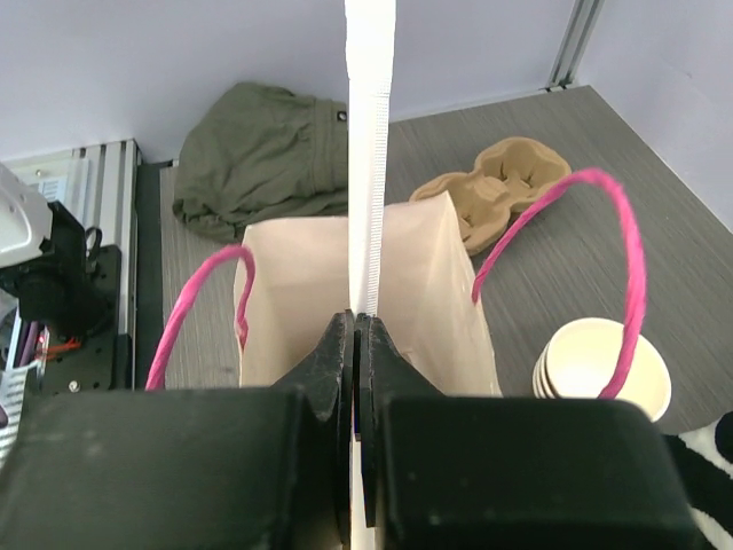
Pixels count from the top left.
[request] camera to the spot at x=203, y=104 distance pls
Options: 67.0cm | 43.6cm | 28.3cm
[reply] 67.0cm
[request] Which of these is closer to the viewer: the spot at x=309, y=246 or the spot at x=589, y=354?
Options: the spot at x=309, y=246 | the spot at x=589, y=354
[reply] the spot at x=309, y=246
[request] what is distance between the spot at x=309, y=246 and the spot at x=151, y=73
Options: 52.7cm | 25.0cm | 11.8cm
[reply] 52.7cm
